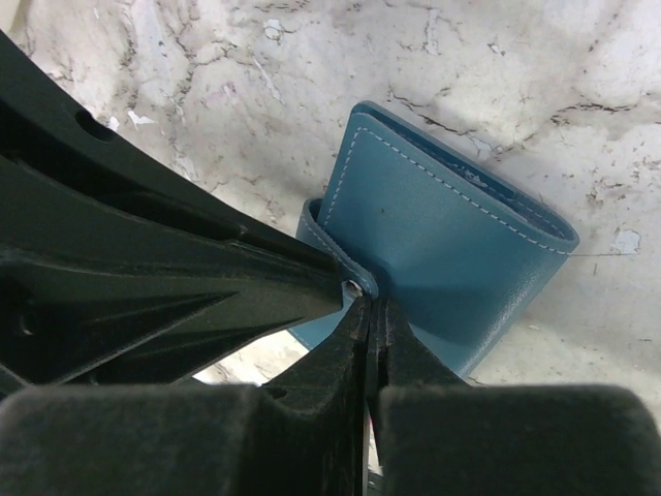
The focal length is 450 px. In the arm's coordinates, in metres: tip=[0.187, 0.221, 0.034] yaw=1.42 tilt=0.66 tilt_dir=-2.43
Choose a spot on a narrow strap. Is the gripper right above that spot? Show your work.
Narrow strap: pixel (339, 251)
Going straight down, the gripper lands at: (410, 275)
Error right in the picture ≈ -0.014 m
Error up in the picture ≈ 0.017 m
Picture right, in the arm's axes = (cos(yaw), sin(yaw)) = (cos(1.42), sin(1.42)) = (0.150, 0.989)
Picture up, in the arm's axes = (-sin(yaw), cos(yaw)) = (-0.989, 0.150)
Move = error right · picture right + error up · picture up = -0.014 · (0.150, 0.989) + 0.017 · (-0.989, 0.150) = (-0.019, -0.011) m
Target = tip + move = (0.187, 0.221) + (-0.019, -0.011) = (0.168, 0.210) m
Distance to move = √((-0.019)² + (-0.011)²) = 0.022 m
Lined up (within 0.02 m)? 0.022 ≥ 0.02, so no
